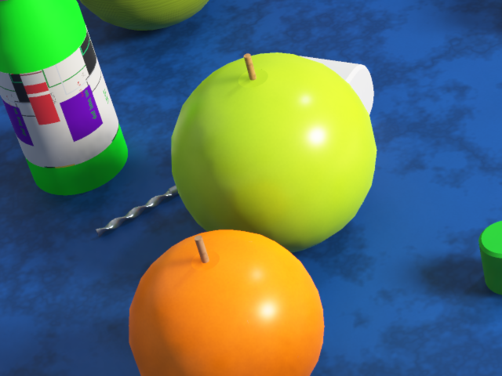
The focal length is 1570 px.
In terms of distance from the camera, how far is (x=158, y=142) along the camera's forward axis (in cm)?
67.0

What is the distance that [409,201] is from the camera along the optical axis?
1.988ft

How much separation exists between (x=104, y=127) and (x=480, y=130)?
15.3cm

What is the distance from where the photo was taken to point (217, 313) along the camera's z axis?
49.9cm

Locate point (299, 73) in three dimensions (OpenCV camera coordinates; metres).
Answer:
(0.017, -0.042, 0.567)

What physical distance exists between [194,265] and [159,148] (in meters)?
0.16

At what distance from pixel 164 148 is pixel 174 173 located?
87 mm

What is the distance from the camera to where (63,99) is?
0.63 metres

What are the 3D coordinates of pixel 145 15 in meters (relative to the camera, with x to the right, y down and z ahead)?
(-0.048, -0.078, 0.708)

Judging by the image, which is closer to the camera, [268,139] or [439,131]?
[268,139]

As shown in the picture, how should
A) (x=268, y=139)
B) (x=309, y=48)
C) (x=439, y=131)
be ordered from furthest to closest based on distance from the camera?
(x=309, y=48)
(x=439, y=131)
(x=268, y=139)

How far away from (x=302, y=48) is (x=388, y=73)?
48mm

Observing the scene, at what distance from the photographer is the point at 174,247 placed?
527 millimetres

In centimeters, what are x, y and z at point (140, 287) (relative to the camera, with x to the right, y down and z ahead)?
(-3.7, 3.3, 52.3)

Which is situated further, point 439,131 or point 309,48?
point 309,48

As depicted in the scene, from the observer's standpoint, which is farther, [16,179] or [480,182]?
[16,179]

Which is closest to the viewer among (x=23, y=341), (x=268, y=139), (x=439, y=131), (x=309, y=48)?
(x=268, y=139)

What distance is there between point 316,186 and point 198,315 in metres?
0.08

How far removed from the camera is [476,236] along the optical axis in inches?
22.94

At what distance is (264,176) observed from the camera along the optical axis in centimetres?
55.2

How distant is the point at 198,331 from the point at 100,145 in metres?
0.17

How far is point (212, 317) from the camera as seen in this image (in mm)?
499

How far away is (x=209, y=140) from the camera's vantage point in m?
0.56
